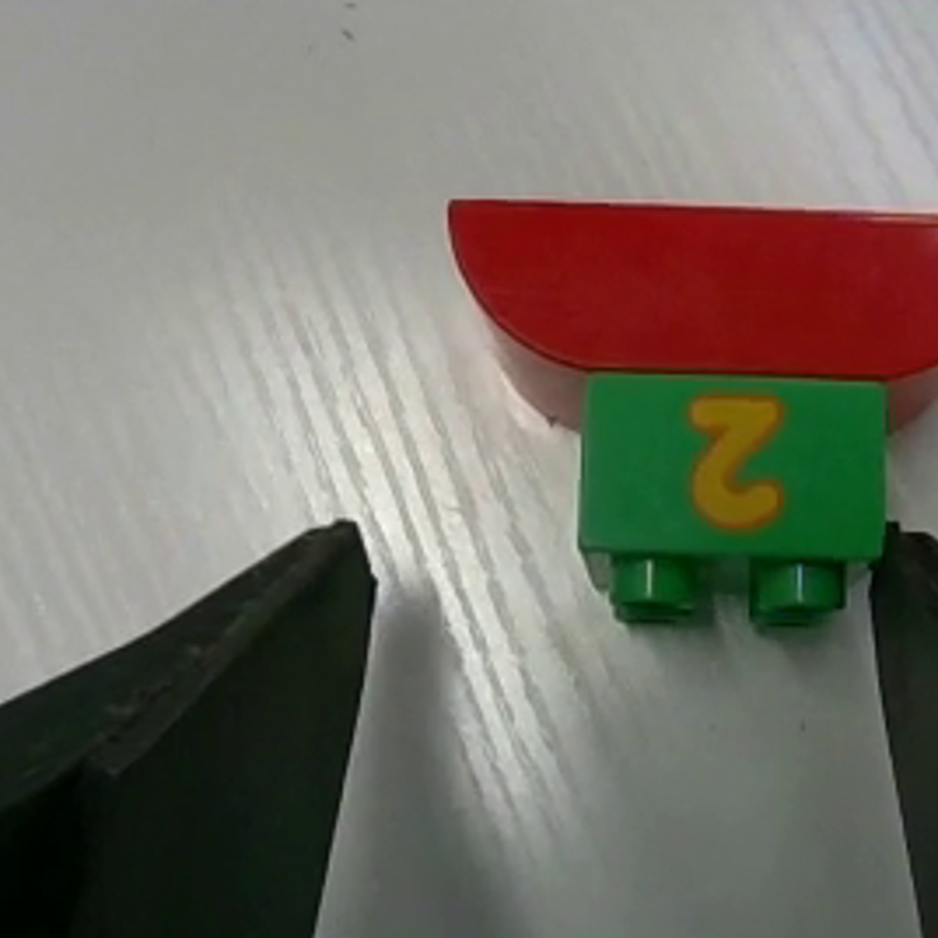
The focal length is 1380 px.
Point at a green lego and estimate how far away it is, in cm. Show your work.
Pixel: (715, 481)
Endpoints: (583, 496), (884, 504)
Span in pixels = sqrt((884 - 583)^2 + (504 - 496)^2) = 301 px
Physical span: about 3.1 cm
Distance from the camera = focal length * physical span / span in pixels = 1380 * 3.1 / 301 = 14.2 cm
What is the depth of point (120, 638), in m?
0.167
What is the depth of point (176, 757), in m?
0.095
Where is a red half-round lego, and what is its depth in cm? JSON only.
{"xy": [589, 288], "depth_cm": 14.8}
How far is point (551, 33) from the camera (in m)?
0.189
